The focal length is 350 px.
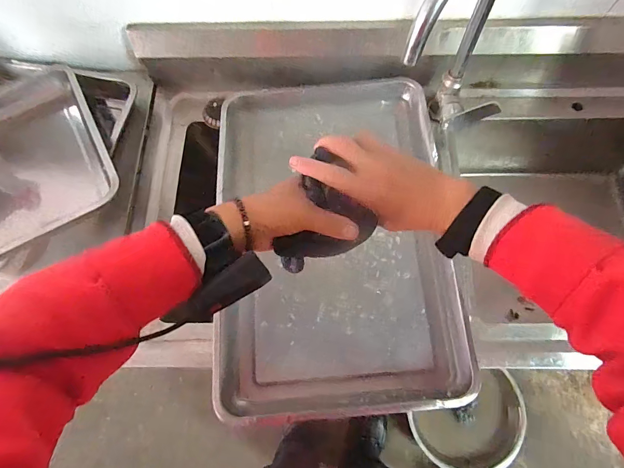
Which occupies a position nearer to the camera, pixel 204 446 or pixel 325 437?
pixel 325 437

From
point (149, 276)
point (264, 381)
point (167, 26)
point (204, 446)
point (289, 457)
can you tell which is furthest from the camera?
point (204, 446)

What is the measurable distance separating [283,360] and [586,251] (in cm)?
44.7

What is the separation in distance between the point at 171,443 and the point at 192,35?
1.26 m

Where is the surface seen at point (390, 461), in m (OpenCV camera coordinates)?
(0.269, 0.774, 1.182)

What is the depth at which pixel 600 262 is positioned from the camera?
0.24 m

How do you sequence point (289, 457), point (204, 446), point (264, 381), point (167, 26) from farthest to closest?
point (204, 446) → point (289, 457) → point (167, 26) → point (264, 381)

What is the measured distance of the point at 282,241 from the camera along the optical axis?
38.0 centimetres

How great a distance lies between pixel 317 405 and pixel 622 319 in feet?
1.39

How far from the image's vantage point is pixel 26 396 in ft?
0.77

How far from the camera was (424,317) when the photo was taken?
22.54 inches

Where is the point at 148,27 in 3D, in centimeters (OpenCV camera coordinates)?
(-30.0, -38.1, 67.0)

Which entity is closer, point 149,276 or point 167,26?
point 149,276

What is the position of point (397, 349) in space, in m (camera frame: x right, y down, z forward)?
(0.138, 0.186, 0.558)

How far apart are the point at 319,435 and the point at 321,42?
3.559 feet

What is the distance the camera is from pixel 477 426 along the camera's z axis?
43.60 inches

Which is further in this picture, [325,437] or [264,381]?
[325,437]

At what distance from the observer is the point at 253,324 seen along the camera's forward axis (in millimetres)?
594

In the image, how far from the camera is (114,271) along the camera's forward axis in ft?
0.95

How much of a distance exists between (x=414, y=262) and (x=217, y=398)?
14.87 inches

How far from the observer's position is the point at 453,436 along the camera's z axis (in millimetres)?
1102

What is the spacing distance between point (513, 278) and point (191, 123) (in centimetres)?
67.0

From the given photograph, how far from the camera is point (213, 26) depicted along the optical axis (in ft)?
2.15
